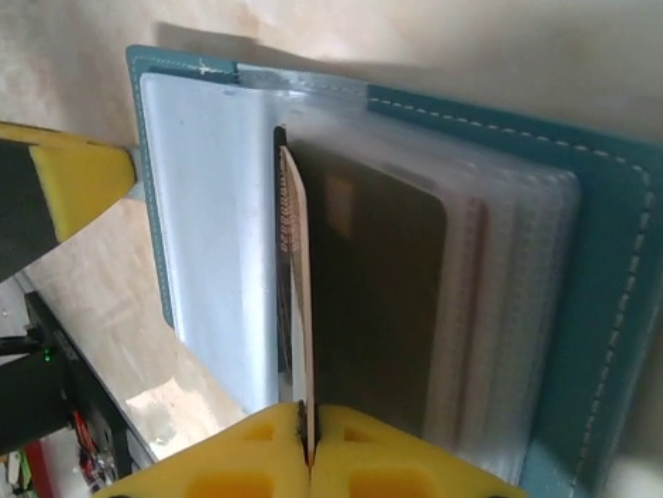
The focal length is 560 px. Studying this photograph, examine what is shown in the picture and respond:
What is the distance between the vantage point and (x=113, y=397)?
0.358 m

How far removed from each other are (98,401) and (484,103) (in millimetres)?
353

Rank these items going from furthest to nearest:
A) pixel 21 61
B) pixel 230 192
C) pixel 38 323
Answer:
pixel 38 323
pixel 21 61
pixel 230 192

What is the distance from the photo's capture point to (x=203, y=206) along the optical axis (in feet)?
0.511

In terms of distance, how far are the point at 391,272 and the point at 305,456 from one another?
3.7cm

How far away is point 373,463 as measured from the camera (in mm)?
72

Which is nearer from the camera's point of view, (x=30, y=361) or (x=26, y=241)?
(x=26, y=241)

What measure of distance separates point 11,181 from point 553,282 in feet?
0.564

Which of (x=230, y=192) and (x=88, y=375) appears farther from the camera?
(x=88, y=375)

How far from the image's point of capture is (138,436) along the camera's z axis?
336 mm

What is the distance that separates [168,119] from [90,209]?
62 mm

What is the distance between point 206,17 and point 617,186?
4.59 inches

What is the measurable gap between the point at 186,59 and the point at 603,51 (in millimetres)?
113

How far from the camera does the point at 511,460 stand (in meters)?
0.103

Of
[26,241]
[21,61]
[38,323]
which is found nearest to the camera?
[26,241]

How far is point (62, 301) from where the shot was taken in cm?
39.9

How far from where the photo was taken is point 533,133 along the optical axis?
8.6 centimetres

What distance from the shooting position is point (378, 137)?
98mm

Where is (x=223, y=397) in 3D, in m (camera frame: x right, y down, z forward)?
(-0.042, 0.057, 0.214)

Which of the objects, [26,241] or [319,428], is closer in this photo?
[319,428]

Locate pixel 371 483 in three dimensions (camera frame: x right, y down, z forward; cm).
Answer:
(0.5, 3.0, 7.2)

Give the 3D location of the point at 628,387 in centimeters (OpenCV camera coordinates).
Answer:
(4.5, 2.1, 8.7)

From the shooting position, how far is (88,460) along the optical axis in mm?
420
